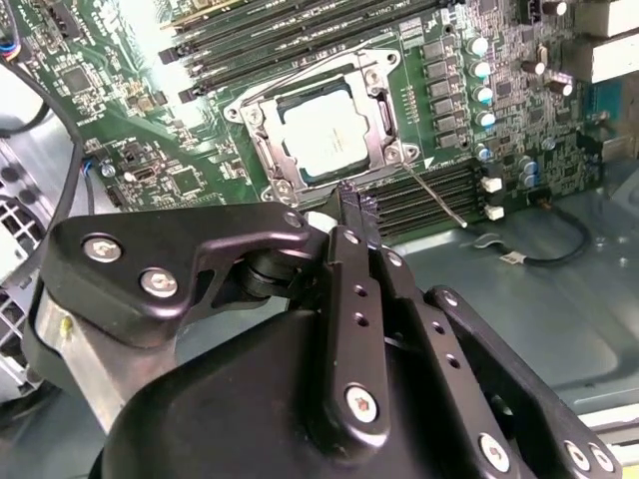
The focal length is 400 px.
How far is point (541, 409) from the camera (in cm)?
8.5
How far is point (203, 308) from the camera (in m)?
0.10
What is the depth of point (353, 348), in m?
0.07
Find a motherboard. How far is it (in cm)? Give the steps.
Position in the image: (203, 102)
Opposite edges: (77, 121), (591, 121)
Size in pixels = 591 - 77 = 514 px
Actual size ≈ 30.3 cm
Depth = focal length * actual size / size in pixels = 400 * 30.3 / 514 = 23.6 cm
